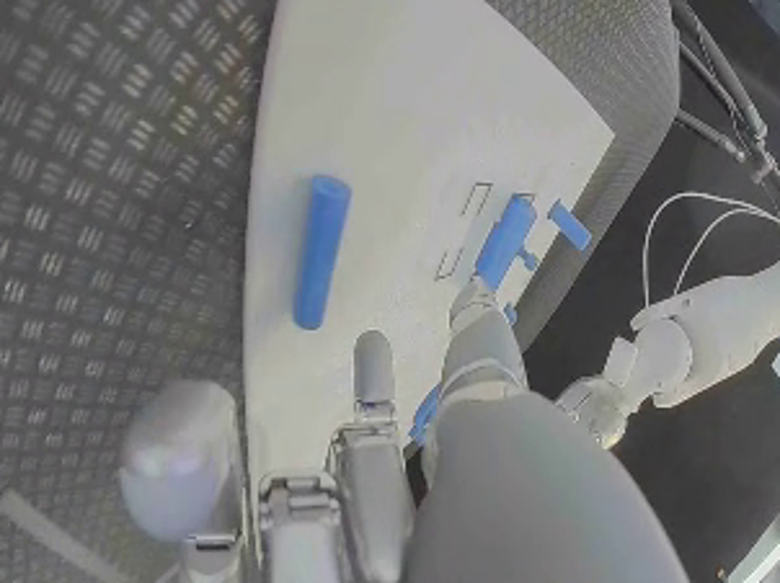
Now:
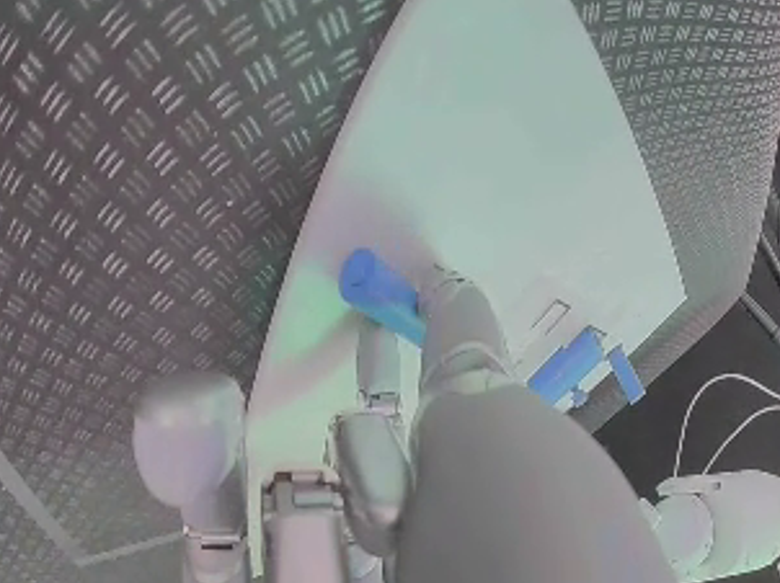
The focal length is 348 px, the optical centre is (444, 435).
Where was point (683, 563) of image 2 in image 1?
[667, 383]
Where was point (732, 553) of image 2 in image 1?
[713, 361]
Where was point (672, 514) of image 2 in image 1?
[649, 343]
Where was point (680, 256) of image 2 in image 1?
[593, 100]
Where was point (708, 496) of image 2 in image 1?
[681, 315]
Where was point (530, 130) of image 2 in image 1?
[409, 58]
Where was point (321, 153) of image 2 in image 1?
[245, 158]
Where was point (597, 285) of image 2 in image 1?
[516, 155]
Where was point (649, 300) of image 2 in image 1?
[574, 150]
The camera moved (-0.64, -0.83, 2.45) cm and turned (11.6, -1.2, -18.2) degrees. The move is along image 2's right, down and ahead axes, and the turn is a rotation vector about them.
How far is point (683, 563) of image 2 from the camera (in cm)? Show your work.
Same point in image 1: (667, 383)
Lens distortion: too large to triangulate
Estimated depth ≈ 34.3 cm
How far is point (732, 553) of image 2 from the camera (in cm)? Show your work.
Same point in image 1: (713, 361)
Lens distortion: too large to triangulate
Estimated depth ≈ 33.5 cm
